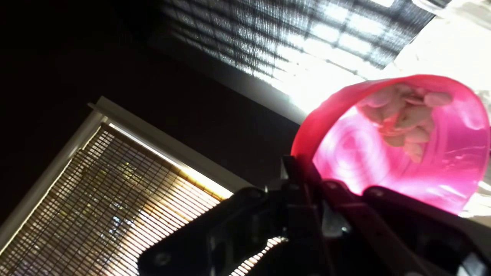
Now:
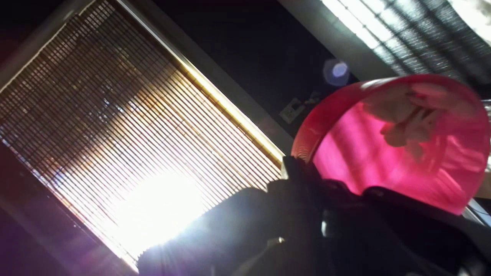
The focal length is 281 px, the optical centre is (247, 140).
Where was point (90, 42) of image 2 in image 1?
[94, 170]
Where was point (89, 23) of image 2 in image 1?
[92, 154]
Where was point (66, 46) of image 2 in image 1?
[73, 179]
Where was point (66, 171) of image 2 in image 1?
out of view
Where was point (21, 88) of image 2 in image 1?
[32, 230]
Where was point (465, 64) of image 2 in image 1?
hidden
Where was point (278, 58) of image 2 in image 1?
[269, 142]
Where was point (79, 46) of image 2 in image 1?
[85, 177]
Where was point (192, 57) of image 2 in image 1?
[190, 162]
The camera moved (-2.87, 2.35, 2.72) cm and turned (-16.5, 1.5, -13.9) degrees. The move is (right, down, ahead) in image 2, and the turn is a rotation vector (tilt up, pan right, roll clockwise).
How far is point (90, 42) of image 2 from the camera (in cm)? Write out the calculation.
Same point in image 1: (94, 170)
Lens distortion: small
With the camera's turn undone = (94, 170) rotated by (16.5, -1.5, 13.9) degrees = (87, 48)
Parallax in y = 48 - 42 = 6 px, too small to triangulate
Estimated depth ≈ 131.0 cm
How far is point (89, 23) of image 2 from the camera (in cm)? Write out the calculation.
Same point in image 1: (92, 154)
Lens distortion: small
With the camera's turn undone = (92, 154) rotated by (16.5, -1.5, 13.9) degrees = (86, 30)
Parallax in y = 30 - 23 = 7 px, too small to triangulate
Estimated depth ≈ 131.1 cm
